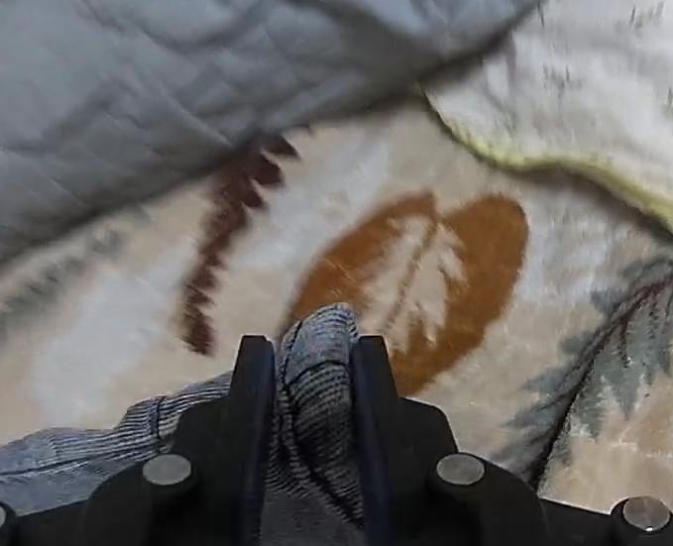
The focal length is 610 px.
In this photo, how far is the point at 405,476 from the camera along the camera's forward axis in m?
0.080

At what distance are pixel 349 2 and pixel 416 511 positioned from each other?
0.883 feet

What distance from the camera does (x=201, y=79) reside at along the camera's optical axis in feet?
1.060

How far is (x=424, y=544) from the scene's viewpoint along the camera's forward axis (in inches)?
2.77

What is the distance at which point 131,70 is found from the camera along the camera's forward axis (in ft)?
1.046

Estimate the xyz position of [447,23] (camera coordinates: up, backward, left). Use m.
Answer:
(0.128, -0.294, -0.059)

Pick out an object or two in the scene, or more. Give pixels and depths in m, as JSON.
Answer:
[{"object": "cream pillow", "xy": [671, 30], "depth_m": 0.240}]

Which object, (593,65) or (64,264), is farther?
(64,264)

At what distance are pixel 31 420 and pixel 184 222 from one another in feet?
0.537

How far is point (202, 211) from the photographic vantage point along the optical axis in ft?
1.256

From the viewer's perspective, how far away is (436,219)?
32.3cm

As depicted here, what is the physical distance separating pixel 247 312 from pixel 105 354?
0.098 meters

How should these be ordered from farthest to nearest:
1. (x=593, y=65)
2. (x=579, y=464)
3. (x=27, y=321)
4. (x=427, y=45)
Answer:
(x=27, y=321), (x=427, y=45), (x=593, y=65), (x=579, y=464)

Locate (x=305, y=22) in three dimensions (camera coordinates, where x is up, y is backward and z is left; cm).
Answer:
(13.2, -30.3, 1.6)

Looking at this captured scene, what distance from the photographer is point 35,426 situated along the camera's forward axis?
1.108 feet

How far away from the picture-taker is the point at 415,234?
32.3cm

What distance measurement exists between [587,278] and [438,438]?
20.6 cm

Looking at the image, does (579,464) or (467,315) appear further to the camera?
(467,315)
